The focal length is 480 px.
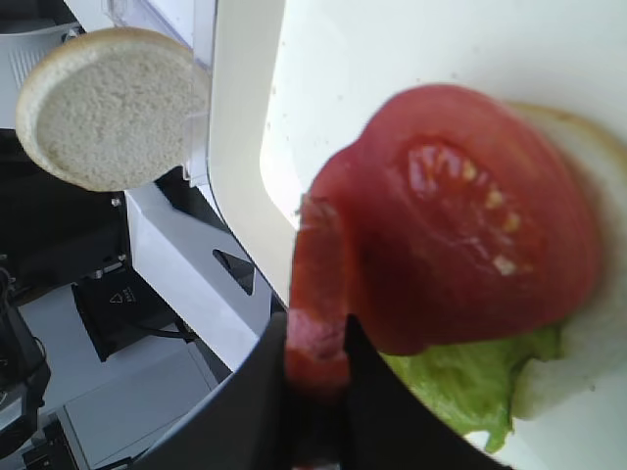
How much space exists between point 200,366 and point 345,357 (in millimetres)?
3139

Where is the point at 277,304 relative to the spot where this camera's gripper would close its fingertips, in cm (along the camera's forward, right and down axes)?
(34.5, -3.7, 4.9)

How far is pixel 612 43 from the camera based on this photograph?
0.325 feet

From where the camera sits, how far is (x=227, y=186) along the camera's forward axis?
0.235m

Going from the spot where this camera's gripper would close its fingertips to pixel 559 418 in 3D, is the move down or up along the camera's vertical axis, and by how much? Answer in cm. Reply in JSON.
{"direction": "down", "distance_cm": 2.5}

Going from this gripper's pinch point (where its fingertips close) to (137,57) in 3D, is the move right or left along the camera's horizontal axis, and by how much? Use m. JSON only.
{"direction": "left", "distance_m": 0.077}

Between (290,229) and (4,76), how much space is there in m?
1.759

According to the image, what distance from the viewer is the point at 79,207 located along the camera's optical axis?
1.244ft

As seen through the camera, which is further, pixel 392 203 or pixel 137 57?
pixel 137 57

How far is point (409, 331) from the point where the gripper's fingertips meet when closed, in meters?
0.028

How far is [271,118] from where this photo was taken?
0.217 m

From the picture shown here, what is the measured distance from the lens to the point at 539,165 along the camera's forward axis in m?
0.092

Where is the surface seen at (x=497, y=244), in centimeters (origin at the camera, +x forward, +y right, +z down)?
(10.2, 3.8, 0.5)

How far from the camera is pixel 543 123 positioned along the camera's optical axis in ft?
0.331

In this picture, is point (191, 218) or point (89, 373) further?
point (89, 373)

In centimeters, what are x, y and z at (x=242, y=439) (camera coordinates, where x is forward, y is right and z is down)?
(6.8, -1.0, 3.1)

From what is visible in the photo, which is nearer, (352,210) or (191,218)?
(352,210)

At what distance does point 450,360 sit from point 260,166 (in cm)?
13.7

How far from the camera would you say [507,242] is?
100mm

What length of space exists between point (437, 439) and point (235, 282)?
37.5 cm

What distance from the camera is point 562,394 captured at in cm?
12.3

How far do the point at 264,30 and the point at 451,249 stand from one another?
4.87 inches

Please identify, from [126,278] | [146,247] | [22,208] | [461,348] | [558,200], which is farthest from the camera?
[126,278]

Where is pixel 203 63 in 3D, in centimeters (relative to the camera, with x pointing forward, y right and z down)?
(20.0, -4.7, -6.5)

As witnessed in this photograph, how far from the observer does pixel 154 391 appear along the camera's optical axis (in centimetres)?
286.9

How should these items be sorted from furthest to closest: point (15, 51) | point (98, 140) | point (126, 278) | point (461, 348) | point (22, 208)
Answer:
point (126, 278) → point (15, 51) → point (22, 208) → point (98, 140) → point (461, 348)

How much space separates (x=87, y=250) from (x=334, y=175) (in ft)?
1.112
